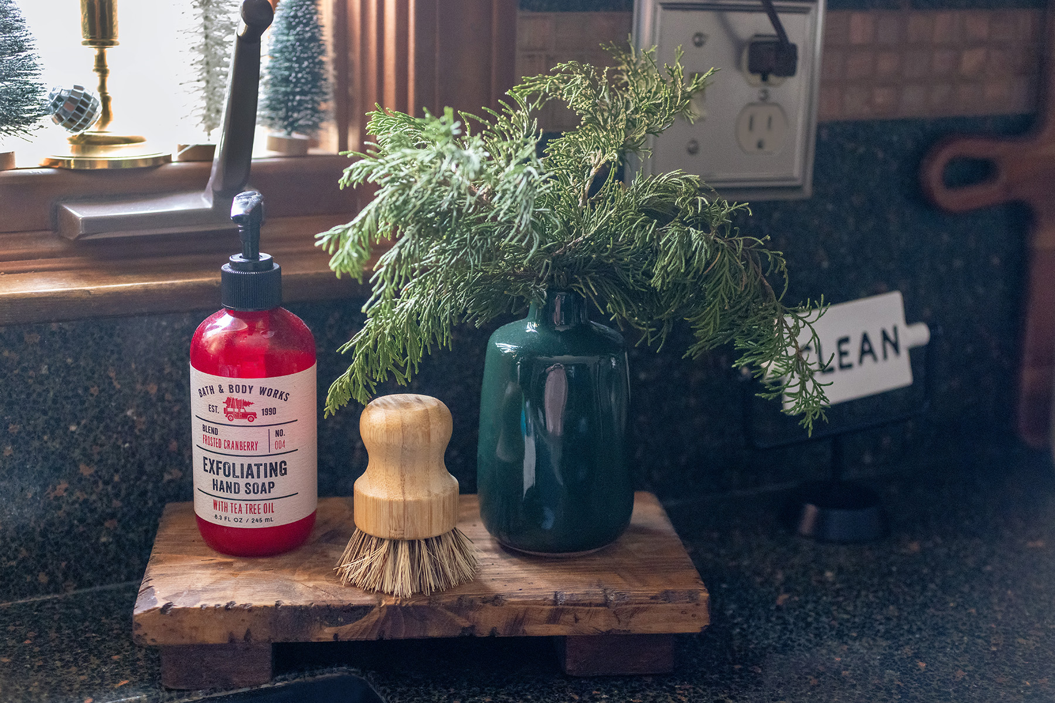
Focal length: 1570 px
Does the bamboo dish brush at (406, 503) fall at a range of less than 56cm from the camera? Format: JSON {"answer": false}
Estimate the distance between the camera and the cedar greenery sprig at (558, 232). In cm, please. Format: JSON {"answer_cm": 74.8}
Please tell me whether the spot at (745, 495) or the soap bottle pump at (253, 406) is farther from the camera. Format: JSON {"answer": "spot at (745, 495)"}
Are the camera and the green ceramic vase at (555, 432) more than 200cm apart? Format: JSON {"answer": false}
